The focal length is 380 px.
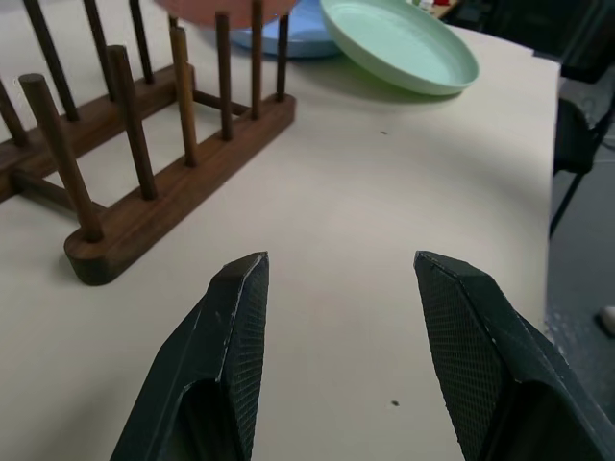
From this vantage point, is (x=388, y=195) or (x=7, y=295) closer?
(x=7, y=295)

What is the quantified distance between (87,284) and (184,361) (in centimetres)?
15.1

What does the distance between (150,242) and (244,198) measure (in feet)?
0.222

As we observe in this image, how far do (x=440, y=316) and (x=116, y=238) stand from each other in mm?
161

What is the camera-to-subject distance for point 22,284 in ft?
0.600

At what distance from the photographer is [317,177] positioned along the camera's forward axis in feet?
0.903

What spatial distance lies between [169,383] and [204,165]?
19.5cm

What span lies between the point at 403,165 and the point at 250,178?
0.393 feet

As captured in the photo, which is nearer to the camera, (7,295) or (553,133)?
(7,295)

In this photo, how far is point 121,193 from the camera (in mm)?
238

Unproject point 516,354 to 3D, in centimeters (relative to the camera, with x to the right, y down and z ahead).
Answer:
(3.4, 2.0, 6.1)

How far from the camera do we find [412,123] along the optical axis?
0.351 meters

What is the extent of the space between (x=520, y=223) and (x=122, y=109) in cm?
25.6

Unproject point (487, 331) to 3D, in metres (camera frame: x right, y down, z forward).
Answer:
(0.031, 0.017, 0.065)

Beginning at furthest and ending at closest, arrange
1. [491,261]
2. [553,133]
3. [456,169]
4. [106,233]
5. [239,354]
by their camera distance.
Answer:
1. [553,133]
2. [456,169]
3. [491,261]
4. [106,233]
5. [239,354]

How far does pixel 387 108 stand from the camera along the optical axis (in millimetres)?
368

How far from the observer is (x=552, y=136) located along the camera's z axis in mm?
372

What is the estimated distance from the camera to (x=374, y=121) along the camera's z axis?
0.346m

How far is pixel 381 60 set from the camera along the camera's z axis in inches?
14.01

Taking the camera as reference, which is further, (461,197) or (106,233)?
(461,197)

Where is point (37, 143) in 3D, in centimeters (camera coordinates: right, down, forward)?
(-17.1, -5.7, 23.7)

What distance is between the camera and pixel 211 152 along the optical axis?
0.819ft

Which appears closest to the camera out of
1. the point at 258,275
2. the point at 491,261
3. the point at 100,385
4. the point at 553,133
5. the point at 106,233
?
the point at 258,275
